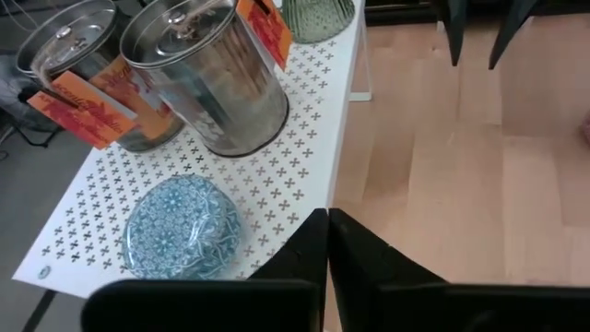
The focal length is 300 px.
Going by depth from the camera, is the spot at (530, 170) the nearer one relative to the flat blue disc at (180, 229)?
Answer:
No.
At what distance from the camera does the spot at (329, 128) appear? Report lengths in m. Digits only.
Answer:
0.216
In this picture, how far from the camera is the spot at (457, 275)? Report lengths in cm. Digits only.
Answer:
28.5
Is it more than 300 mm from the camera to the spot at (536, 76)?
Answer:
Yes.
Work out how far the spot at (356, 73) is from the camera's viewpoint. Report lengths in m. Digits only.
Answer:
0.454
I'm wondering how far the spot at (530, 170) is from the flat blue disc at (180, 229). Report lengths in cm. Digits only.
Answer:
34.9
